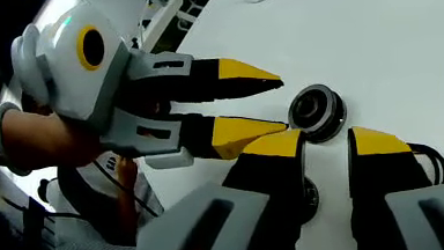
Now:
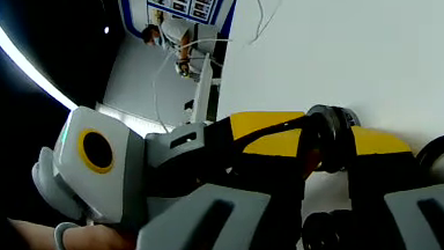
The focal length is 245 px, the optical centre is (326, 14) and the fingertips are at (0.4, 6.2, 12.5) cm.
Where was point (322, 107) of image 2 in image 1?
[326, 89]
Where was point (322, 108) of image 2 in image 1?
[326, 90]
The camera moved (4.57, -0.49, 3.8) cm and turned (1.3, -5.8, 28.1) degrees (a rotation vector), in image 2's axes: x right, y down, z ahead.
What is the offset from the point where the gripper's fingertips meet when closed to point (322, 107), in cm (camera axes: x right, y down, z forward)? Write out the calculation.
Same point in image 1: (326, 89)
Lens distortion: small
With the camera's turn undone = (326, 89) rotated by (-1.3, 5.8, -28.1) degrees = (387, 81)
Disparity in x = 387 - 322 = 65 px
Pixels from centre = 387 - 326 = 61 px
Depth = (focal length · move right - pixels from centre · move ahead) / disparity = (245 · 4.57 - 61 · 3.8) / 65 = (1119.65 - 231.8) / 65 = 887.85 / 65 = 13.7 cm
Right of the camera ≈ -0.2 cm
Down from the camera ≈ 5.4 cm
Offset = (right, down, depth) - fingertips = (-0.2, 5.4, 13.7) - (0.4, 6.2, 12.5) = (-0.6, -0.8, 1.2) cm
Between the fingers? maybe
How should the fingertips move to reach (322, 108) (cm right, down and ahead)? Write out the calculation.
Same point in image 1: (326, 90)
Lens distortion: small
With the camera's turn undone = (326, 90) rotated by (-1.3, 5.8, -28.1) degrees = (388, 82)
Disparity in x = 388 - 322 = 66 px
Pixels from centre = 388 - 326 = 62 px
Depth = (focal length · move right - pixels from centre · move ahead) / disparity = (245 · 4.57 - 62 · 3.8) / 66 = (1119.65 - 235.6) / 66 = 884.05 / 66 = 13.4 cm
Right of the camera ≈ -0.2 cm
Down from the camera ≈ 5.4 cm
Offset = (right, down, depth) - fingertips = (-0.2, 5.4, 13.4) - (0.4, 6.2, 12.5) = (-0.6, -0.8, 0.9) cm
Between the fingers? maybe
